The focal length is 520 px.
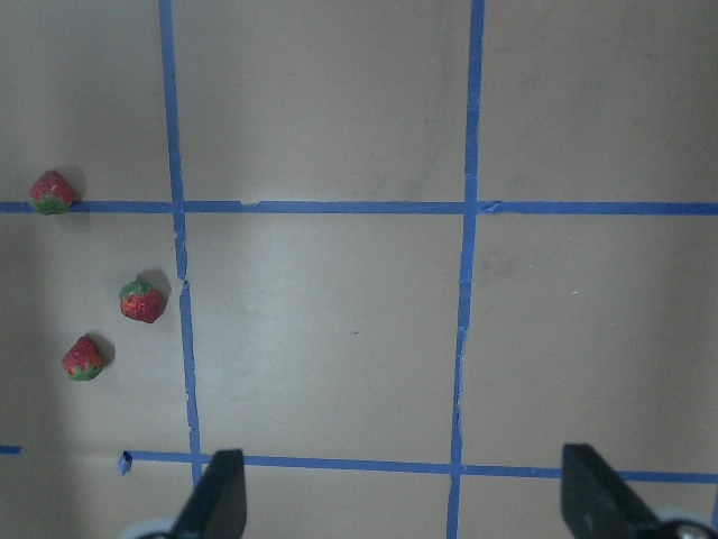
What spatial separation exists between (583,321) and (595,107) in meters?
0.171

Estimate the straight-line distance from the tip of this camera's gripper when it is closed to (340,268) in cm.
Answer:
28.7

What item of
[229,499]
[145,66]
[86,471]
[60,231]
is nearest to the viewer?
[229,499]

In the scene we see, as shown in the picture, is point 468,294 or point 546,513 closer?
point 468,294

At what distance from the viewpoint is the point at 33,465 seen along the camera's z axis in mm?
500

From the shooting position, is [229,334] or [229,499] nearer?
[229,499]

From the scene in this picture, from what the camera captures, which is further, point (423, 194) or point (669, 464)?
point (669, 464)

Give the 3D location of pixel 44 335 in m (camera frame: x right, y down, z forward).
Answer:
(-0.288, 0.058, 0.473)

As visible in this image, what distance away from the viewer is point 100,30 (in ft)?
1.360

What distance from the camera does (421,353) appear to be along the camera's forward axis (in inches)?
17.69

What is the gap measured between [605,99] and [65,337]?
19.63 inches

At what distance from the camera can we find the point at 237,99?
41.8 centimetres

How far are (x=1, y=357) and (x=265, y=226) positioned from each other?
282mm

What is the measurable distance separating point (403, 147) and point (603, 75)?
15.9cm

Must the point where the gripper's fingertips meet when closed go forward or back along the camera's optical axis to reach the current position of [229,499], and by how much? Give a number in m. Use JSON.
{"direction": "back", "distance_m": 0.031}

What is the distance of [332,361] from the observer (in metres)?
0.457

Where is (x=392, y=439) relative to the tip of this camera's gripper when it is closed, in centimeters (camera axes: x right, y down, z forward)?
(1.6, 9.3, 30.7)

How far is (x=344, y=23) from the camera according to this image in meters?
0.400

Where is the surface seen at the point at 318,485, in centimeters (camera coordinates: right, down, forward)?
(-3.9, 19.8, 48.2)

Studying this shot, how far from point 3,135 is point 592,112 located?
48.3 cm

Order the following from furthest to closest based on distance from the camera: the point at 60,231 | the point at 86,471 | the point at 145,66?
the point at 86,471, the point at 60,231, the point at 145,66

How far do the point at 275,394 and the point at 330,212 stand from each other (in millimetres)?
171

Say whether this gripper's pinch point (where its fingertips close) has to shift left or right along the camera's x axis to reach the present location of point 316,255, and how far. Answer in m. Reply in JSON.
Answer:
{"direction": "left", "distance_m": 0.049}

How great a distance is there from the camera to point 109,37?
415 millimetres

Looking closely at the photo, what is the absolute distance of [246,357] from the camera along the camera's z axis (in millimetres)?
461

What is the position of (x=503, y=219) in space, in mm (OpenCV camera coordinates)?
(115, -42, 421)

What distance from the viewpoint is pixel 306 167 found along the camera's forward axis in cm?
42.4
